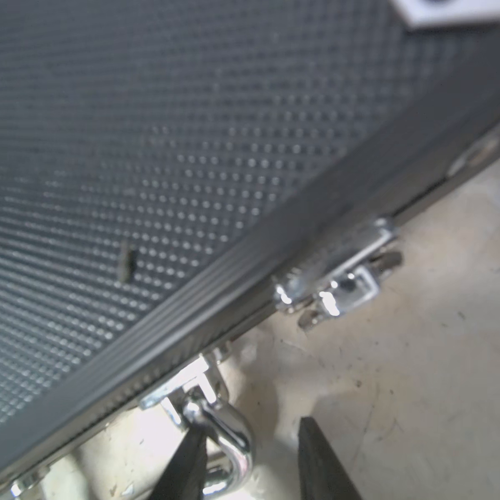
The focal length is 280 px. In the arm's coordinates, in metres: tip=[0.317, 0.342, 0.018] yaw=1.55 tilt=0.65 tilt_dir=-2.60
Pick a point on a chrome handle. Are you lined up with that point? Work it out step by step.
Chrome handle: at (233, 432)
Going straight down, the gripper lands at: (264, 411)
Offset right in the image ≈ -0.008 m
Offset up in the image ≈ -0.004 m
Image right, in the arm's axes = (cos(yaw), sin(yaw)) = (cos(1.55), sin(1.55)) = (0.021, 1.000)
Image up, in the arm's axes = (-sin(yaw), cos(yaw)) = (-1.000, 0.021)
Move = offset right × image right + offset up × image up = -0.008 × (0.021, 1.000) + (-0.004) × (-1.000, 0.021) = (0.004, -0.008) m
New position = tip + move = (0.317, 0.342) + (0.004, -0.008) = (0.321, 0.334) m
Distance to move = √(0.004² + (-0.008)²) = 0.009 m
Lined up (within 0.02 m)? 0.009 < 0.02, so yes
